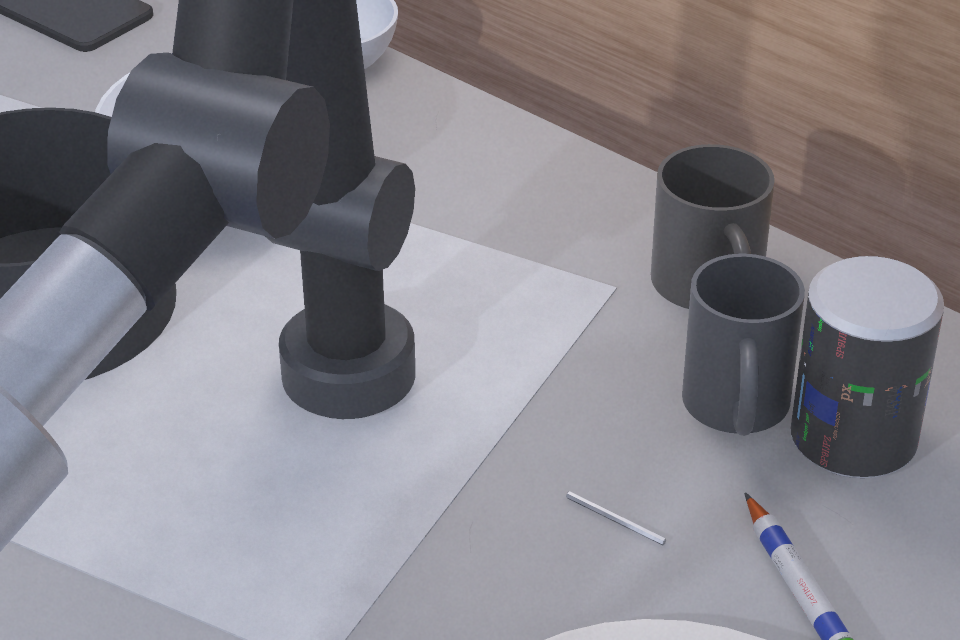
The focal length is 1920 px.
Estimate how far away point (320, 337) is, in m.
1.123
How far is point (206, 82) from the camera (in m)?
0.753
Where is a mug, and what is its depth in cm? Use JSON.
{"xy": [742, 353], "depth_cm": 107.5}
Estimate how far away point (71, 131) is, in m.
1.239
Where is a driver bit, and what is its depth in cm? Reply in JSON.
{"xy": [616, 518], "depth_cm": 107.1}
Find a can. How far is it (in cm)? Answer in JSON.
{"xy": [865, 366], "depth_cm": 104.4}
